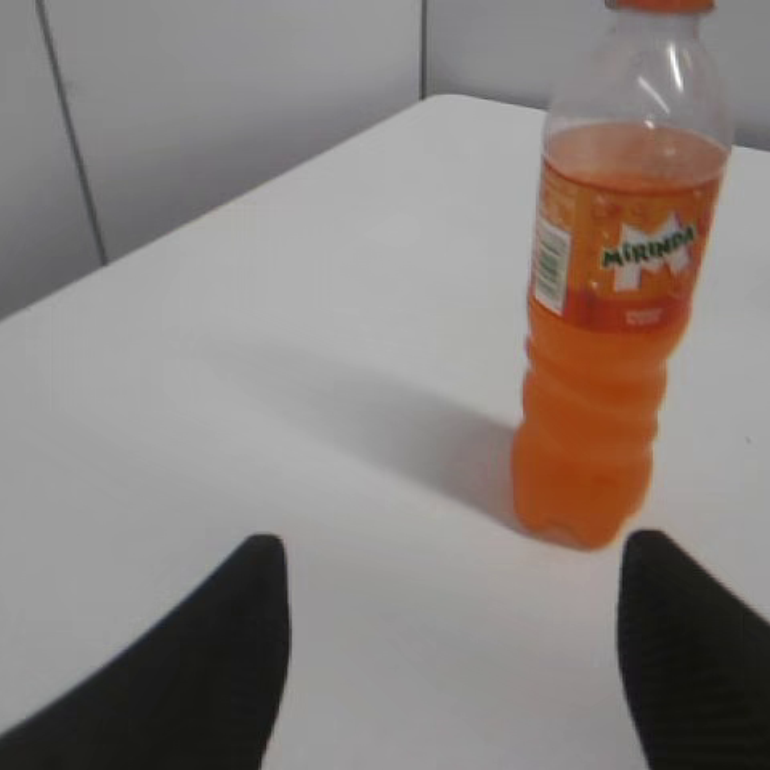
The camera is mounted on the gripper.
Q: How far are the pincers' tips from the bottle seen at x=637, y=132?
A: Estimated at 17.6 cm.
